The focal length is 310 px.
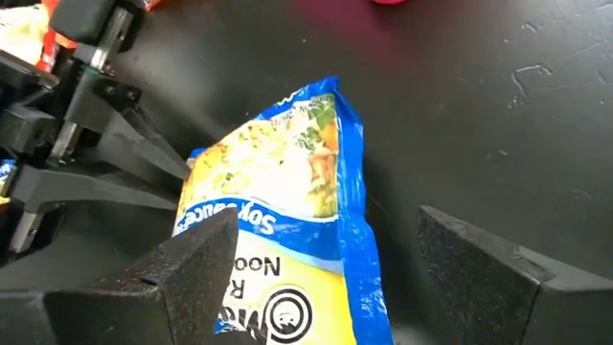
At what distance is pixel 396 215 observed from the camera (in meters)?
0.166

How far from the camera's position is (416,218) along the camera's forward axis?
0.530 feet

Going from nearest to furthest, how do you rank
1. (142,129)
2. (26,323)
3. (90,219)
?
(26,323), (142,129), (90,219)

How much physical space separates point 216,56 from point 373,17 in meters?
0.126

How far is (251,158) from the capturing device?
0.158 meters

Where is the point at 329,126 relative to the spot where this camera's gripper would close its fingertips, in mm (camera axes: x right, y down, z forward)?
(0, -39, 33)

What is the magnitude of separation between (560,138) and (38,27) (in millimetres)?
460

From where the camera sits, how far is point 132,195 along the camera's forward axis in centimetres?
19.8

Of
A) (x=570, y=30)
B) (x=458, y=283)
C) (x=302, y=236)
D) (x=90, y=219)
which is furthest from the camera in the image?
(x=90, y=219)

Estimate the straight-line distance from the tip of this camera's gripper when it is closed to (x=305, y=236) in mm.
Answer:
33

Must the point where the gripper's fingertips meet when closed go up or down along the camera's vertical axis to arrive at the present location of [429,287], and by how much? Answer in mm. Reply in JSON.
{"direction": "down", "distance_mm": 38}

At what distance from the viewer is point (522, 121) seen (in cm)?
15.5

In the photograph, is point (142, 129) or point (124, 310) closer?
point (124, 310)

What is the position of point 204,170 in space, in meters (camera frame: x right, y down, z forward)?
(-0.056, 0.000, 0.173)

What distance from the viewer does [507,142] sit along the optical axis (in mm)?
155

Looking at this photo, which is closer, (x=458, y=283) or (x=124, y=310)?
(x=124, y=310)

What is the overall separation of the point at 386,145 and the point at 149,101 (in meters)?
0.208

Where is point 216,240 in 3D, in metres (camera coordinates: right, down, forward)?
(-0.024, 0.019, 0.085)

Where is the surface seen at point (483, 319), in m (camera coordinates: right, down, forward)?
(0.043, 0.036, 0.074)

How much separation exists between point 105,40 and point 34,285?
0.218m

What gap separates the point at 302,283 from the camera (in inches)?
5.30

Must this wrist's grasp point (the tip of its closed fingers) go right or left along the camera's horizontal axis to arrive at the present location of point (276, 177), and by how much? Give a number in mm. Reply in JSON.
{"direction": "left", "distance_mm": 24}

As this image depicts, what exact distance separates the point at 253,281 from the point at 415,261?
80mm

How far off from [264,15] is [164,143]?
0.417ft

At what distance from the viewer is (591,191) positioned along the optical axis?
137mm

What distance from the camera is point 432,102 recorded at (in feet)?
0.576

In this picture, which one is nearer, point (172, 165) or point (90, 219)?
point (172, 165)
